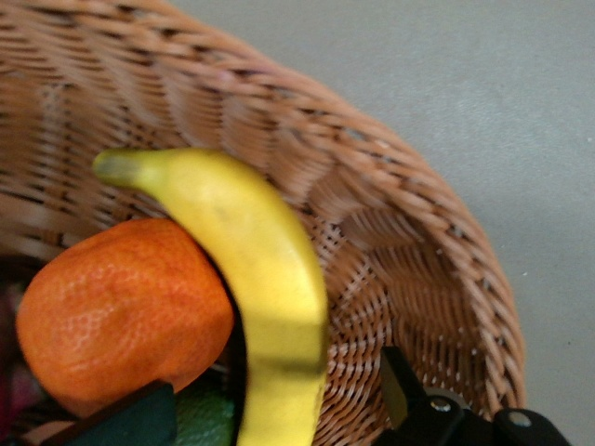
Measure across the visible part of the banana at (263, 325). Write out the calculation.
Physical size ≈ 13.1 cm
Opposite edges: (172, 149), (316, 426)
Size in pixels = √((316 - 172)² + (426 - 149)²) = 312 px
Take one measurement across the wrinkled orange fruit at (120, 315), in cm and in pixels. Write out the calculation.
Physical size ≈ 5.8 cm
Opposite edges: (86, 239), (151, 381)
Size in pixels = √((151 - 86)² + (381 - 239)²) = 156 px
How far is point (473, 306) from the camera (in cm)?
12.4
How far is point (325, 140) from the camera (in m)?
0.11
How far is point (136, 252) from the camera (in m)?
0.13
